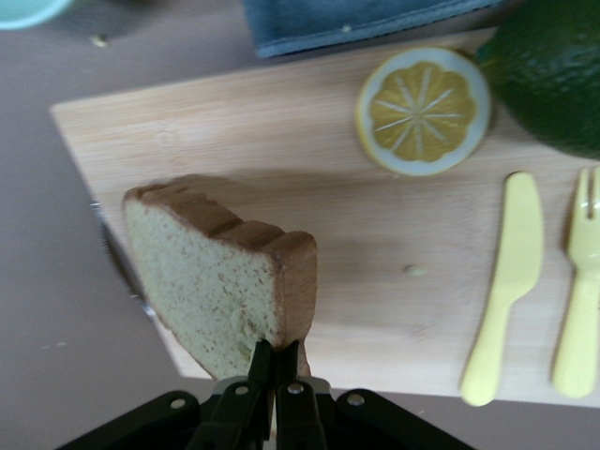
camera to the yellow knife @ <506, 281> distance pls
[centimeters] A rough figure will do. Leave out the unit.
=> 20
depth of the slice @ <206, 291>
[centimeters] A rough figure will do. Leave out the unit.
=> 17
What's the depth to the spot at pixel <319, 70> in centimeters? A rough figure will do. Leave out the unit.
=> 17
Work out how far the spot at pixel <400, 22> is from the camera's viewpoint. [centimeters] A rough figure will do. Leave out the unit.
=> 16
Length of the straight line joining the yellow knife @ <506, 281> and the slice @ <206, 291> in centimeters? A rough figure will do. Leave out the unit.
=> 16
The spot at pixel <350, 64>: more than 30 cm from the lens or not? Write 1 for yes and 0 for no.
=> 0
Figure out whether the spot at pixel <3, 292> or the spot at pixel <357, 265> is nearer the camera.
=> spot at pixel <357, 265>
Measure the spot at pixel <319, 70> to the spot at pixel <113, 255>, straight line. [centimeters] A rough figure will do. Leave out the unit.
=> 21
